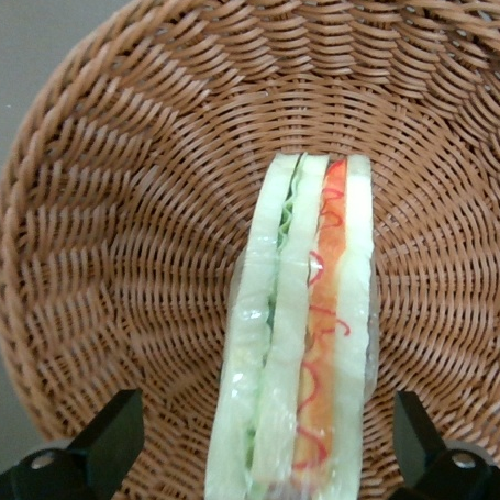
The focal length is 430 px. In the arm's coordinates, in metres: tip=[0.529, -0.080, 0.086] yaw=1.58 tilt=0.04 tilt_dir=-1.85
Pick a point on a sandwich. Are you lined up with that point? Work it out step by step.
Sandwich: at (298, 344)
Going straight down, the gripper lands at: (271, 398)
Error right in the picture ≈ 0.011 m
Error up in the picture ≈ 0.026 m
Picture right, in the arm's axes = (cos(yaw), sin(yaw)) = (cos(1.58), sin(1.58)) = (-0.009, 1.000)
Picture up, in the arm's axes = (-sin(yaw), cos(yaw)) = (-1.000, -0.009)
Move = error right * picture right + error up * picture up = 0.011 * (-0.009, 1.000) + 0.026 * (-1.000, -0.009) = (-0.026, 0.011) m
Target = tip + move = (0.529, -0.080) + (-0.026, 0.011) = (0.503, -0.069) m
Distance to move = sqrt((-0.026)^2 + 0.011^2) = 0.028 m
Lined up (within 0.02 m)? 0.028 >= 0.02, so no
